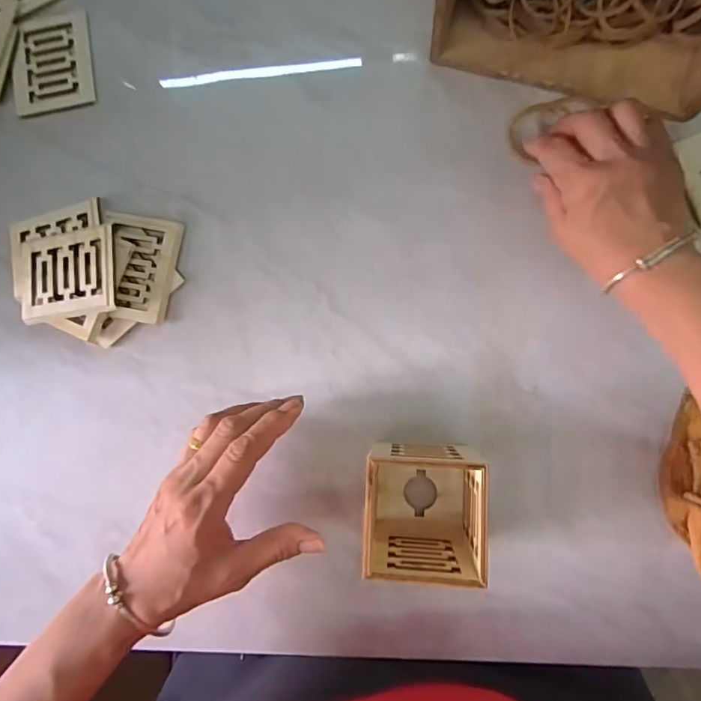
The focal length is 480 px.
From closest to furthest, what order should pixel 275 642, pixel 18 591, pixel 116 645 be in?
1. pixel 116 645
2. pixel 275 642
3. pixel 18 591

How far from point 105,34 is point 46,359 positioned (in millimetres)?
267

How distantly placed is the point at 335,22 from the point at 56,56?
229 mm

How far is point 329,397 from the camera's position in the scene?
35.4 centimetres

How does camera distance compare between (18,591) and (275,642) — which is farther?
(18,591)

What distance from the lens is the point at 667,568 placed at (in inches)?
12.69

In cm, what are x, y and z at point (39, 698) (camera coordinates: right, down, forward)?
(-15.9, 17.8, 25.4)

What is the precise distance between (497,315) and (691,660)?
0.859 ft

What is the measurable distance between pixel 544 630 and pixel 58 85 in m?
0.555

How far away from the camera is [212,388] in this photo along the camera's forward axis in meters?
0.362

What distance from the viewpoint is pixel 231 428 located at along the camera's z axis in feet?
0.962

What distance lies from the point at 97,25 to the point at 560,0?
14.08 inches

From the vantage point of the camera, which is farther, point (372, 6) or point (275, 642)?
point (372, 6)

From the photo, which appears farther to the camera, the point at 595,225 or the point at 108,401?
the point at 108,401

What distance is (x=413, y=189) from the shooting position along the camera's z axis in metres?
0.364

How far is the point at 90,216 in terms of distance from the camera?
36.9cm

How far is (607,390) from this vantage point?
337mm

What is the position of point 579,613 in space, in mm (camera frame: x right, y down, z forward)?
(156, 178, 326)

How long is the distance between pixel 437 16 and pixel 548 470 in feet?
1.055

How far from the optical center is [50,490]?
37.3 cm

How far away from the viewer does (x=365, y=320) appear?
14.12 inches

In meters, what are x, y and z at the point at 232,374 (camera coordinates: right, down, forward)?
(-0.088, 0.017, 0.361)

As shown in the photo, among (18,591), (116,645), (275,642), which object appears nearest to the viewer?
(116,645)
